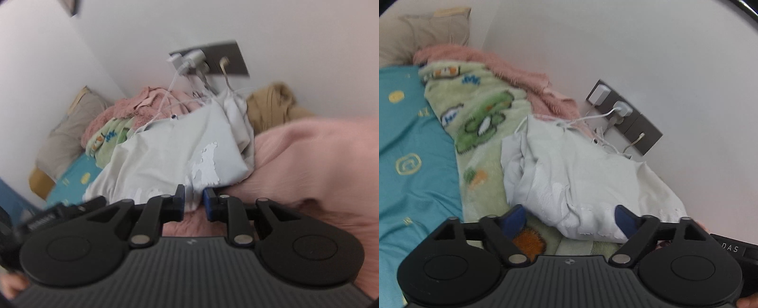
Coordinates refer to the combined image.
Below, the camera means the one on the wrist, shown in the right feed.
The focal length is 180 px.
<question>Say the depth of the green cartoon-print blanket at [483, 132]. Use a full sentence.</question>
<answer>From the lens, the green cartoon-print blanket at [483, 132] is about 359 millimeters away.</answer>
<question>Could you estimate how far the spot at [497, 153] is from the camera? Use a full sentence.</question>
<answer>Seen from the camera, the spot at [497, 153] lies at a depth of 302 millimeters.</answer>
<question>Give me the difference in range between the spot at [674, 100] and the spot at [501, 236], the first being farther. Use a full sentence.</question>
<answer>The offset in depth of the spot at [674, 100] relative to the spot at [501, 236] is 319 millimeters.</answer>
